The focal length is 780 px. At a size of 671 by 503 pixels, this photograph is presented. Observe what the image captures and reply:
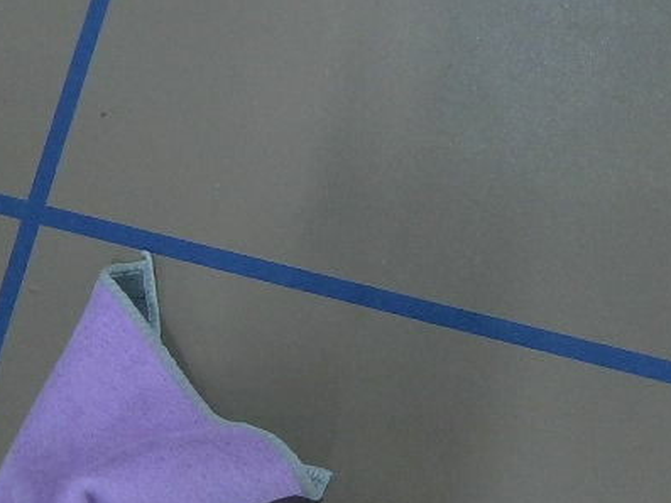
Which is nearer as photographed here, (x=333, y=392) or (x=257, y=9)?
(x=333, y=392)

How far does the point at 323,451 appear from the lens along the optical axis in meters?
0.359

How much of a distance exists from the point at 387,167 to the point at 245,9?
109 millimetres

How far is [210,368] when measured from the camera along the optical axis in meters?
0.373

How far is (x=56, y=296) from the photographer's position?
1.279 ft

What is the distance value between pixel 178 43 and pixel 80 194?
90 millimetres

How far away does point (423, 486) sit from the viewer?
0.350 m

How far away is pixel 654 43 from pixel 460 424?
20.2 cm

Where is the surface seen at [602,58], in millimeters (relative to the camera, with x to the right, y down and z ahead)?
(127, -92, 368)

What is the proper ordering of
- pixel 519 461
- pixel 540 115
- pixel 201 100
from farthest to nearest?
pixel 201 100 → pixel 540 115 → pixel 519 461

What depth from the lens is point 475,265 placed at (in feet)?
1.187

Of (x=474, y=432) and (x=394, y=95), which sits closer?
(x=474, y=432)

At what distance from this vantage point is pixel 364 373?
1.187 feet

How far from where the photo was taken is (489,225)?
36.4 centimetres

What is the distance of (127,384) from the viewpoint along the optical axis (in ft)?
1.186

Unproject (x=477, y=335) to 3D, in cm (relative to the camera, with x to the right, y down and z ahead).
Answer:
(6.6, 3.9, 35.7)

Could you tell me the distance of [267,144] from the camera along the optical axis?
0.386 m

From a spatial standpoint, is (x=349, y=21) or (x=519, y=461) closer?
(x=519, y=461)

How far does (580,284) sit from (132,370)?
20.9 centimetres

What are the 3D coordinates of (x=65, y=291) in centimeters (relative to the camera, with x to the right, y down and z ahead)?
(-13.1, 2.0, 39.0)

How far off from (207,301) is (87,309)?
2.17 inches

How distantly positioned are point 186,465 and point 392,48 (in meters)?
0.216

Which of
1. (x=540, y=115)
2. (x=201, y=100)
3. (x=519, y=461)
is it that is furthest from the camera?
(x=201, y=100)
